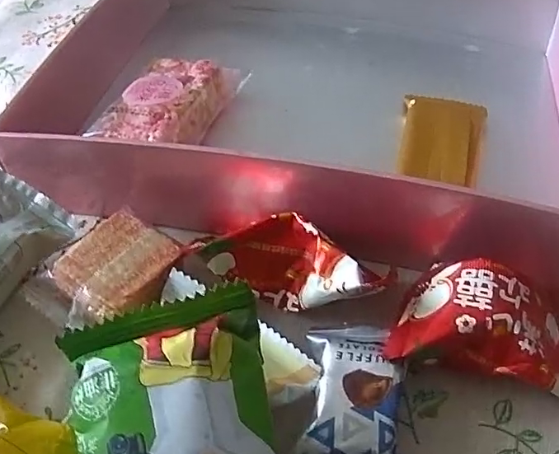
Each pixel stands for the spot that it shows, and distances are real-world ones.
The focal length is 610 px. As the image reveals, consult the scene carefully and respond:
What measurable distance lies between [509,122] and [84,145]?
0.671ft

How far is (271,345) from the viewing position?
0.194 meters

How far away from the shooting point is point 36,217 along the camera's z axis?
22.3cm

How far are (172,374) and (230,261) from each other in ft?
0.240

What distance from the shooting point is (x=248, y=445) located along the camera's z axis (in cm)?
13.5

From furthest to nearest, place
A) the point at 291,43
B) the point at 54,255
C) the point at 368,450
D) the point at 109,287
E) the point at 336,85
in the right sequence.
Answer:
the point at 291,43
the point at 336,85
the point at 54,255
the point at 109,287
the point at 368,450

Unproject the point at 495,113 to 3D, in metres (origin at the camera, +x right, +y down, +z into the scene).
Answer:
(0.112, -0.062, 0.303)

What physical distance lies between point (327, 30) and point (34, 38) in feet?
0.635

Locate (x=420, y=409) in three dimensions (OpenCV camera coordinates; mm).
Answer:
(47, 58, 193)

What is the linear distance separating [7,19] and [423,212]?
34.7 cm

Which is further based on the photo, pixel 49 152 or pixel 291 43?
pixel 291 43

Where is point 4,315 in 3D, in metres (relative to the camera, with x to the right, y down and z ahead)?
(-0.106, 0.032, 0.220)

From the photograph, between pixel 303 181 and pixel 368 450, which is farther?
pixel 303 181

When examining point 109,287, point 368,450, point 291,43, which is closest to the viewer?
point 368,450

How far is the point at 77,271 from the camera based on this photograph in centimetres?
20.9

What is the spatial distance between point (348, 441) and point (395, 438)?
15mm

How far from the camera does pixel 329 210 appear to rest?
220 mm

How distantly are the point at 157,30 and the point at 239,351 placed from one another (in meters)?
0.272

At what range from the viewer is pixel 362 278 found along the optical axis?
0.609ft

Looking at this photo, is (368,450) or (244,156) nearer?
(368,450)

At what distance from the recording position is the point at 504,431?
0.610 feet

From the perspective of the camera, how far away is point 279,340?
0.639 ft

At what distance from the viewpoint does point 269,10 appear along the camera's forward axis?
0.373 metres
